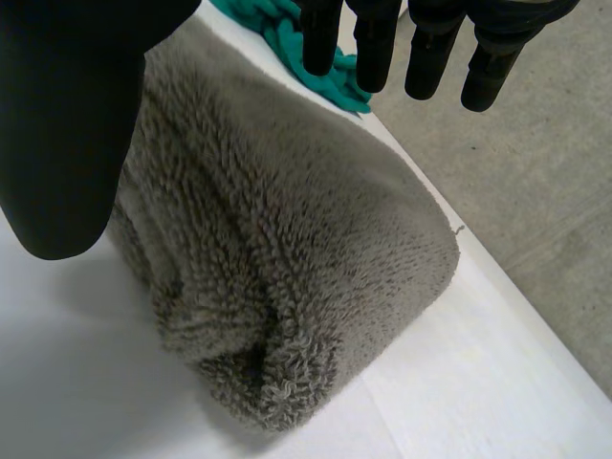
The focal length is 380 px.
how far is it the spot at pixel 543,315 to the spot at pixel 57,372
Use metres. 0.671 metres
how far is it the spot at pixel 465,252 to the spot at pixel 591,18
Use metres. 0.458 metres
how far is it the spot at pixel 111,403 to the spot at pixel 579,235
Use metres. 0.674 metres
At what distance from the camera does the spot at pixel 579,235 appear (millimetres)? 577 millimetres
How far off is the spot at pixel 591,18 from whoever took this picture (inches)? 24.0 inches
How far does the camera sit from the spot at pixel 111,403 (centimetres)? 11.0 centimetres
